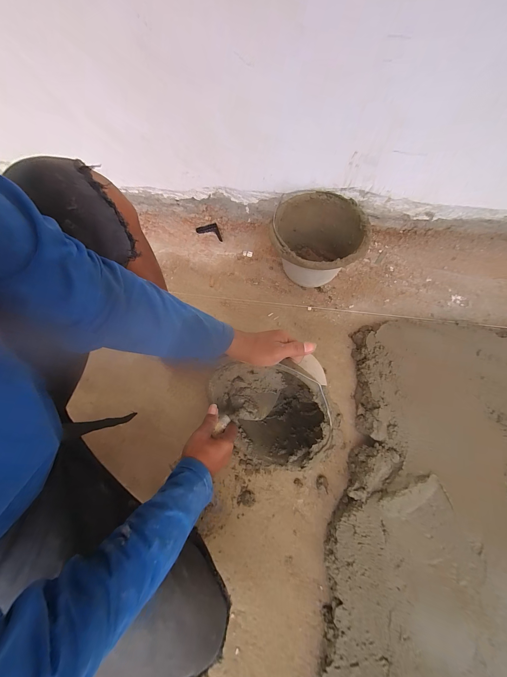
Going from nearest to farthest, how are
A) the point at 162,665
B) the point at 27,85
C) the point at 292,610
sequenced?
the point at 162,665, the point at 292,610, the point at 27,85

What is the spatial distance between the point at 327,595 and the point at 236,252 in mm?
901

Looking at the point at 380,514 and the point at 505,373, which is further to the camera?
the point at 505,373

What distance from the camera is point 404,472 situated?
525mm

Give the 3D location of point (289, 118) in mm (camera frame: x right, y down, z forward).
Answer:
(89, -550, 633)

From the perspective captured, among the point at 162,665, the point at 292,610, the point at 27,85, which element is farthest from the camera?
the point at 27,85

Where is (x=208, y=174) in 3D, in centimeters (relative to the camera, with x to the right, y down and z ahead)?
(-14.6, -52.5, 80.9)

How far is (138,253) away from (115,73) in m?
0.670

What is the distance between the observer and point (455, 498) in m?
0.516

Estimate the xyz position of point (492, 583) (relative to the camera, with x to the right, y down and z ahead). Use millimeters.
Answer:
(429, 440, 454)

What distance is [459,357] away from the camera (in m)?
0.629

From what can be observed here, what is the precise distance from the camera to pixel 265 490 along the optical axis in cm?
55.6

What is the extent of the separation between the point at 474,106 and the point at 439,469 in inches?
32.55

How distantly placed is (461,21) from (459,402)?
738 millimetres

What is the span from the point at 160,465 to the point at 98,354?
0.352 m

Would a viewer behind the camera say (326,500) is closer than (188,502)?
No

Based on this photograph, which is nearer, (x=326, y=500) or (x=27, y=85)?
(x=326, y=500)

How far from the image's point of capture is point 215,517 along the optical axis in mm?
536

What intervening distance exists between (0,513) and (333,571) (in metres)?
0.522

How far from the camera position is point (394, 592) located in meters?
0.448

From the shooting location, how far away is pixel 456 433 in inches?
22.08

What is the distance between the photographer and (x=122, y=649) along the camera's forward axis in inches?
11.71

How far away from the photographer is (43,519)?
33.0cm
